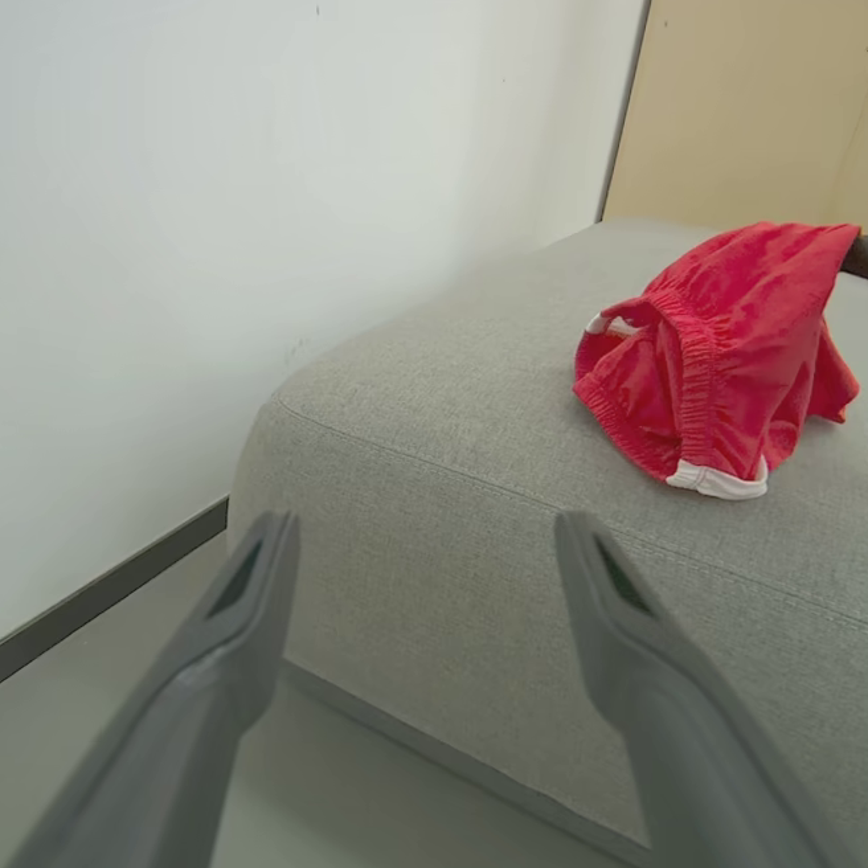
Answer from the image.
Planning a pinch grasp: is the cloth @ <708, 359> narrower than the 40 centimetres finger gap? Yes or no?
Answer: yes
What is the depth value of the cloth @ <708, 359>? No need to be exact. Don't use digits.
Answer: thirty-five centimetres
what depth is the grey seat at
No need to be exact. Don't use digits.
Answer: thirty-six centimetres
